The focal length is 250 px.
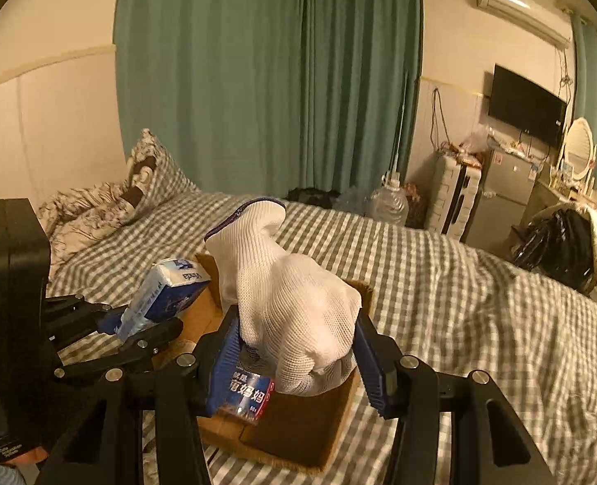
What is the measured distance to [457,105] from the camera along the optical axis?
140.6 cm

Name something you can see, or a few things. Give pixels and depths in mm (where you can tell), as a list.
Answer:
- white knit glove [294,300]: 99 mm
- water jug [389,205]
- tissue pack [162,295]: 133 mm

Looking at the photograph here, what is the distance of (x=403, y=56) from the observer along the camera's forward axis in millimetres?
1444

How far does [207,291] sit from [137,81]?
0.79 metres

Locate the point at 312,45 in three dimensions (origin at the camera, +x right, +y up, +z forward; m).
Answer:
(0.109, 1.568, 1.570)

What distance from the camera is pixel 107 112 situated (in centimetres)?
52.2

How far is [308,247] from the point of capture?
1.490 ft

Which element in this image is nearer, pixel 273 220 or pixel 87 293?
pixel 273 220

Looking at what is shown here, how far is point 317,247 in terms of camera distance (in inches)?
18.02

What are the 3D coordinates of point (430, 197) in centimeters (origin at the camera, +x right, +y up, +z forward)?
(95.2, 32.9, 163.8)

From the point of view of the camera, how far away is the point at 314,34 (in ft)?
4.99

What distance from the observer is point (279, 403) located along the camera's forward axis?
247 millimetres

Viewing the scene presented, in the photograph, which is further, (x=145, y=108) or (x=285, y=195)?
(x=285, y=195)

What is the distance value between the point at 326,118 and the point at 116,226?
1.89 m

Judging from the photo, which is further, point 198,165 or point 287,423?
point 198,165

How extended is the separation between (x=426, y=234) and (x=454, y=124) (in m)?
1.62

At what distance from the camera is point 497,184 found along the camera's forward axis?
4.074ft

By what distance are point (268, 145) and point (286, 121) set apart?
0.33m
